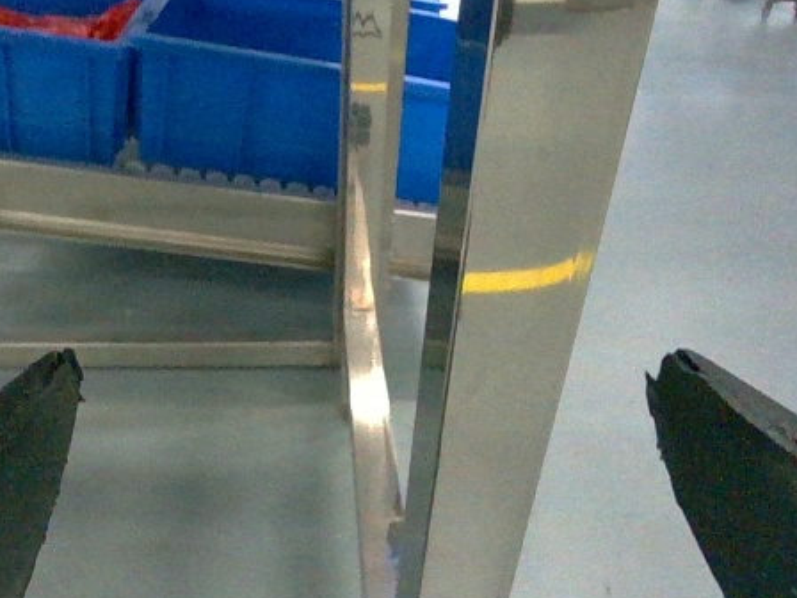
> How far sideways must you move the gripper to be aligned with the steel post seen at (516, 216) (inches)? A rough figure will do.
2 inches to the right
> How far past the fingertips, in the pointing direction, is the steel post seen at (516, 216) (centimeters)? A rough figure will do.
9 centimeters
